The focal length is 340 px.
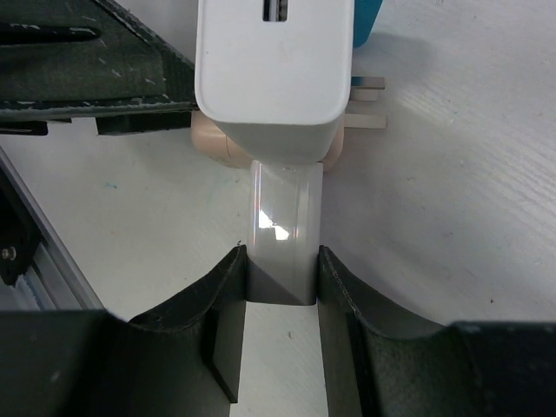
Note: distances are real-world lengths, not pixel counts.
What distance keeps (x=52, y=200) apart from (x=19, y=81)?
0.820 feet

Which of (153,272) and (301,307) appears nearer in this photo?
(301,307)

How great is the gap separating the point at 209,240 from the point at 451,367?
0.638ft

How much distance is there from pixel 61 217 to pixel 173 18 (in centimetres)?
19.9

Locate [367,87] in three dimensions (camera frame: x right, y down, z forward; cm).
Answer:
(3.9, -6.0, 16.1)

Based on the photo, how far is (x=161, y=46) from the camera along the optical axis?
0.357ft

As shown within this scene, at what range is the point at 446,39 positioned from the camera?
15.0cm

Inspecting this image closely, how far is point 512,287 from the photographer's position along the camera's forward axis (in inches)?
5.46

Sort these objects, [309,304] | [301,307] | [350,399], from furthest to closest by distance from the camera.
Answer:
1. [301,307]
2. [309,304]
3. [350,399]

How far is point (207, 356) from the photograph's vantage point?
7.3 centimetres

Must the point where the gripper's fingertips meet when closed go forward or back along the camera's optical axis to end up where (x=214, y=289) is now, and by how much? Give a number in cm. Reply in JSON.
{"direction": "back", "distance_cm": 5.5}

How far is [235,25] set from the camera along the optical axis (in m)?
0.072

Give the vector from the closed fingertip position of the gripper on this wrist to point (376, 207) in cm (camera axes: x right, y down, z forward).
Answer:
(4.6, -2.1, 1.7)

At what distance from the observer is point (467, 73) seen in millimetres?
146

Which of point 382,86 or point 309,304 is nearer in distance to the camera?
point 309,304

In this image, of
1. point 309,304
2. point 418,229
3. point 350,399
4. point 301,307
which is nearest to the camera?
point 350,399

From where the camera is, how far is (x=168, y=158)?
0.236m

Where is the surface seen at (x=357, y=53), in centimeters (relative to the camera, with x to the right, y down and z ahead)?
(3.6, -8.0, 17.0)

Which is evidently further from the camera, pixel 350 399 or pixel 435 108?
pixel 435 108

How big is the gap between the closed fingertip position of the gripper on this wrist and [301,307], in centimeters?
5.1

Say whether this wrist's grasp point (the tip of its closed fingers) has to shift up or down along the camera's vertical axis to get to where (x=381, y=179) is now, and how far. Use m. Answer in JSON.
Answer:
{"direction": "up", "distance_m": 0.035}

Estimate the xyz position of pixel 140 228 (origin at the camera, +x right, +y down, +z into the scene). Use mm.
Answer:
(-107, 10, 252)

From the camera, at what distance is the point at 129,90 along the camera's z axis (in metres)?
0.109

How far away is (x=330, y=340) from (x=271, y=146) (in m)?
0.059

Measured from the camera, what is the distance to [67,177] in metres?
0.299

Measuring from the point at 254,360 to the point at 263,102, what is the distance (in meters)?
0.171

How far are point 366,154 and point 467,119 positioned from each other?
46 millimetres
